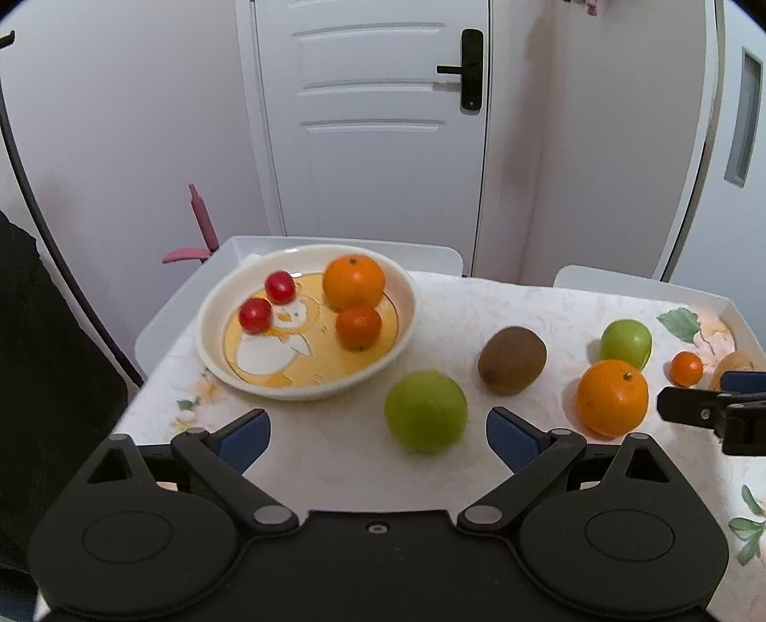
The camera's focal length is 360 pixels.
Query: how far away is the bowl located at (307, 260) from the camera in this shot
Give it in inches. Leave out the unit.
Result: 14.8
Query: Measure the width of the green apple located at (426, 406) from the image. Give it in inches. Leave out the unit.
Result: 2.0
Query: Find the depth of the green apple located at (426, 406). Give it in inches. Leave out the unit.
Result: 8.3
